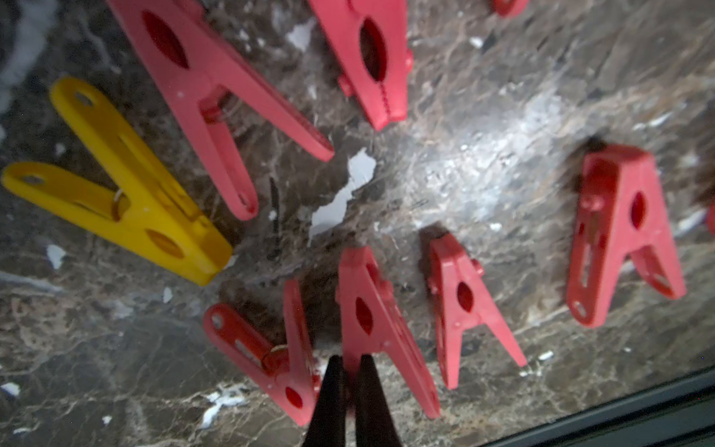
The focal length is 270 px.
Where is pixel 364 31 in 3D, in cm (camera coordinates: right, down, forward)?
(0.1, -4.4, 6.5)

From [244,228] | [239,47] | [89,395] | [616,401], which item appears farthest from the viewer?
[616,401]

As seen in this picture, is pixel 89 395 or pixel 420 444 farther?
pixel 420 444

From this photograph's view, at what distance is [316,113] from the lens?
2.86 inches

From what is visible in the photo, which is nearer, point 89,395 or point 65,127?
point 65,127

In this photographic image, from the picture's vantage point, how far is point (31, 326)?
94mm

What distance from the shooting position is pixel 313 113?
73mm

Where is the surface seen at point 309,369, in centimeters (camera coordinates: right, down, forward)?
(-1.7, 4.7, 9.7)

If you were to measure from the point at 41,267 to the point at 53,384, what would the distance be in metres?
0.054

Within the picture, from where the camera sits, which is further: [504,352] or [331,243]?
[504,352]

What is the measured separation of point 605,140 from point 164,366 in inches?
6.60

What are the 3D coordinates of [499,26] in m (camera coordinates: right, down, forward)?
(0.035, -0.046, 0.068)

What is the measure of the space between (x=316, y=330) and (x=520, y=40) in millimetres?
105

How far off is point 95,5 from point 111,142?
0.099 feet

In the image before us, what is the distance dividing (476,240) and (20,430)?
202 millimetres

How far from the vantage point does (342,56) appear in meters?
0.057

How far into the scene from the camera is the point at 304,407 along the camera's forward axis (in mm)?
102

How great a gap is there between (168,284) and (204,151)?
0.053m

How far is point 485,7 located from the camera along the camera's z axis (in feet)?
0.217

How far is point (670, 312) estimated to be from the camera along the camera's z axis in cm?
11.3

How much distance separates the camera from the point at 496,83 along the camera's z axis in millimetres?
74

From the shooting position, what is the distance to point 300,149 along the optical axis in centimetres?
7.6

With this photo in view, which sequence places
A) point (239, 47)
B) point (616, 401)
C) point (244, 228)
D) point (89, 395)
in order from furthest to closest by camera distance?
point (616, 401) > point (89, 395) > point (244, 228) > point (239, 47)
